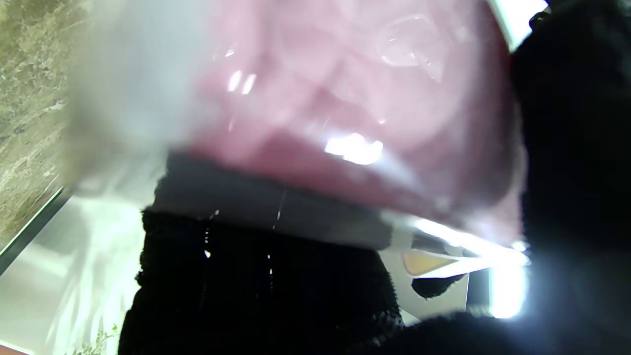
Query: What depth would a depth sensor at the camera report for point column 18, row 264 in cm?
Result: 43.4
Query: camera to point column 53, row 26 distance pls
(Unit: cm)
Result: 20.1
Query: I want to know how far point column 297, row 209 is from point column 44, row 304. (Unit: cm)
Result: 58.8
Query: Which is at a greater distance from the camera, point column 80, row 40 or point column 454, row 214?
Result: point column 80, row 40
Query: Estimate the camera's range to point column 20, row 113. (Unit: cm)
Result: 23.0
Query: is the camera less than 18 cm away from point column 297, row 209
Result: Yes.
